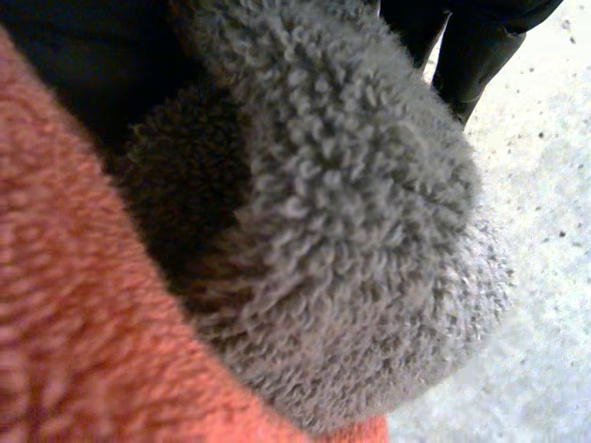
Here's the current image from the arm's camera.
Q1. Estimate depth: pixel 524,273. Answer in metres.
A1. Approx. 0.454 metres

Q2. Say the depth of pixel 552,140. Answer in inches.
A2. Approx. 18.7 inches

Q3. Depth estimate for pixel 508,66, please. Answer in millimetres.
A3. Approx. 502 millimetres

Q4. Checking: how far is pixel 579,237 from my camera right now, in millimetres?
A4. Approx. 449 millimetres

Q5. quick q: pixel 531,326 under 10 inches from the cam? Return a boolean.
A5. False

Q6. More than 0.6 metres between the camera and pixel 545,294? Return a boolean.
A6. False

